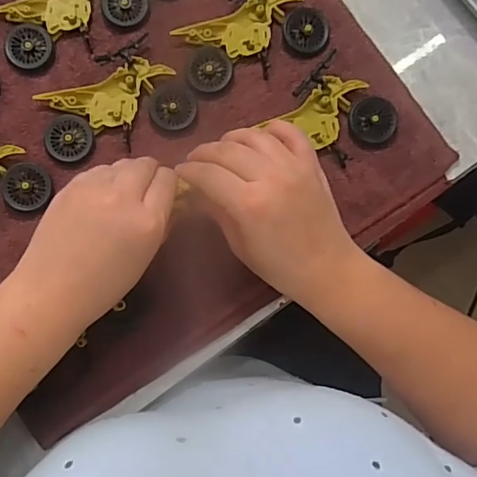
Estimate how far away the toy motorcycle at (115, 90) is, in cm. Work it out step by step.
Endpoints: (145, 34), (89, 126)
Actual size ~ 8.3 cm
Size in pixels = sqrt((145 - 89)**2 + (126 - 34)**2) = 108 px
Focal length ~ 490 px
Distance = focal length * actual size / size in pixels = 490 * 8.3 / 108 = 37.7 cm
